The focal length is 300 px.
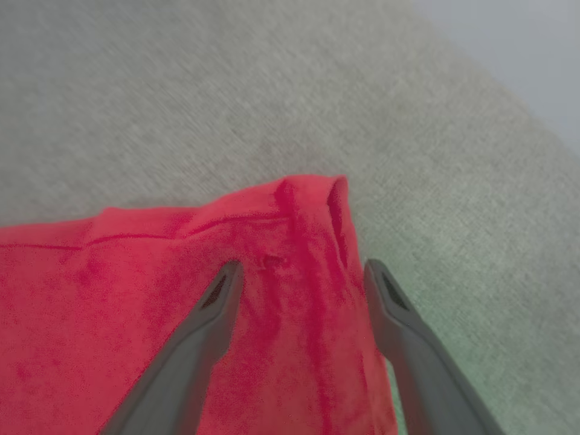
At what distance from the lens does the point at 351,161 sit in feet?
0.51

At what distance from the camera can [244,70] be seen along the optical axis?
0.16 meters

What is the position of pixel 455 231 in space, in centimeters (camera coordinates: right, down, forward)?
(8.4, 0.7, 15.0)

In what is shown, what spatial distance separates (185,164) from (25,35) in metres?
0.12

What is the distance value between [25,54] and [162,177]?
10.6 cm

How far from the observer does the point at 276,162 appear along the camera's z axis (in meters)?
0.15

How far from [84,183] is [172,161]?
0.04 metres

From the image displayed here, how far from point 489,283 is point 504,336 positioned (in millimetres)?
25

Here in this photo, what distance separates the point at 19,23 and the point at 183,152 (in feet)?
0.41

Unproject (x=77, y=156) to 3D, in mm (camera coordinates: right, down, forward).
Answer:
(-101, -29, 142)

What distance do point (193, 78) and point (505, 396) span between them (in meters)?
0.22

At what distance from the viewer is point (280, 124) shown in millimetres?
156

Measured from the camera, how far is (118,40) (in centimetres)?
16.1

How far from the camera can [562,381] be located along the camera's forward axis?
0.446 ft

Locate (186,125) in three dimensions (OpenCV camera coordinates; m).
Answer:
(-0.052, -0.046, 0.151)

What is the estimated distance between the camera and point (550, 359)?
5.43 inches

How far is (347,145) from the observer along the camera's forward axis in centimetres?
15.7

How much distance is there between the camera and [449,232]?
14.9 cm
